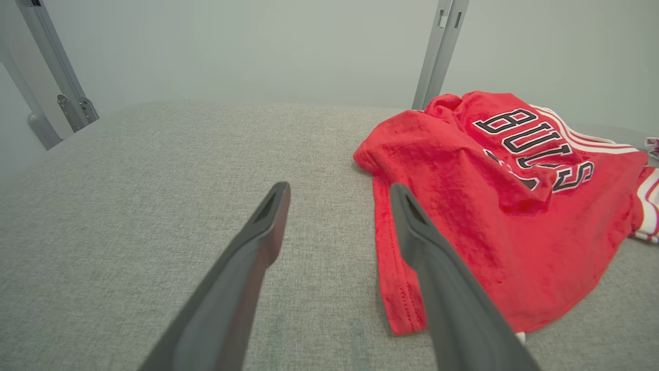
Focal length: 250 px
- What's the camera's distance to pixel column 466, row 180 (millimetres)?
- around 192 millimetres
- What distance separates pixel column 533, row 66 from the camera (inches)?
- around 26.4 inches
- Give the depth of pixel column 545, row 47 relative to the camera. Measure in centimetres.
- around 64.0 centimetres
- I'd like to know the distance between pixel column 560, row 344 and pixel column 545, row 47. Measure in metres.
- around 0.794 metres
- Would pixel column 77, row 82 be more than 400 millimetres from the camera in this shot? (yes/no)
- yes
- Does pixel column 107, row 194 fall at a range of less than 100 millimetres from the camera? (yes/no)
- no
